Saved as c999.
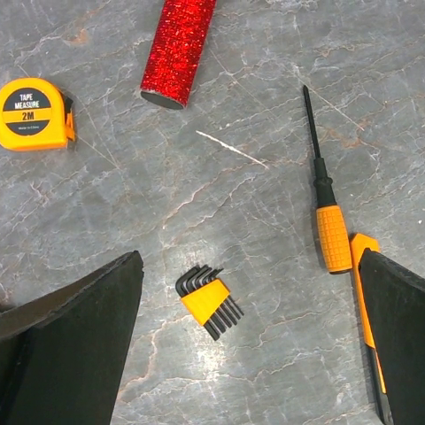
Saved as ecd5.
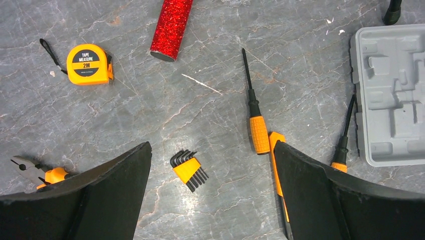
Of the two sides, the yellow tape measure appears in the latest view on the left.
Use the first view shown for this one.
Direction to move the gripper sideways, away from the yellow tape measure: right.
